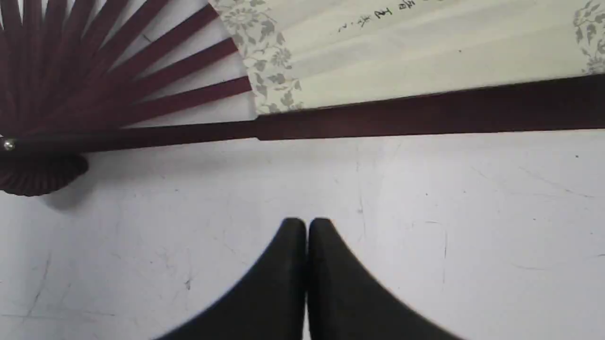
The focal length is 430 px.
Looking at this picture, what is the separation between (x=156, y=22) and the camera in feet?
0.68

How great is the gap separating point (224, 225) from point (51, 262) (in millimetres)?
91

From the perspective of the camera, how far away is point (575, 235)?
0.767 ft

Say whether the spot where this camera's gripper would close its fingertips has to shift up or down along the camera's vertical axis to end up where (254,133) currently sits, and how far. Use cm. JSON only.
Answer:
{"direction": "up", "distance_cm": 3.5}

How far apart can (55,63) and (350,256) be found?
18.3 cm

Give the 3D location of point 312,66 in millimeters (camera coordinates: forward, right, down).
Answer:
(211, 3, -38)

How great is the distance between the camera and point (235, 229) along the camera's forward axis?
22.8 cm

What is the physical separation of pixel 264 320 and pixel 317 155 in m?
0.16

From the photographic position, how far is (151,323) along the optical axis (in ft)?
0.75

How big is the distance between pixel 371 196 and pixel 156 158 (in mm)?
114

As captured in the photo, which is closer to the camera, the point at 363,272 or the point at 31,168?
the point at 363,272

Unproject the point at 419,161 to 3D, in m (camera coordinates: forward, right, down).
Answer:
(0.229, 0.059, 0.009)

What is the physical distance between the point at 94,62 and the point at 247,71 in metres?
0.07

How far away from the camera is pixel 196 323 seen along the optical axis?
0.07 meters

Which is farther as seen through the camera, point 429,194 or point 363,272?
point 429,194

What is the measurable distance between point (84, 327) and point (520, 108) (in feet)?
0.83

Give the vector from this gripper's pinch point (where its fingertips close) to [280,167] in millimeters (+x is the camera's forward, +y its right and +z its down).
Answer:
(106, -15, -18)

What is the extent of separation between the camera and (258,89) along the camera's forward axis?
8.17 inches

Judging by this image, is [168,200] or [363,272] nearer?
[363,272]

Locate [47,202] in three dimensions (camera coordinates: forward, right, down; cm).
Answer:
(22.3, -13.4, 3.0)

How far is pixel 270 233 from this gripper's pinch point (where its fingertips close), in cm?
11.1

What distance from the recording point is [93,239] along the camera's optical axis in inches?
8.88

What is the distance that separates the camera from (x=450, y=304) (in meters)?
0.23

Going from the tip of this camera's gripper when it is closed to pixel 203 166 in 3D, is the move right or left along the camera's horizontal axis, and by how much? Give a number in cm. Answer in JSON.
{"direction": "left", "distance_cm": 5.4}

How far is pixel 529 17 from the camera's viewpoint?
0.718 ft
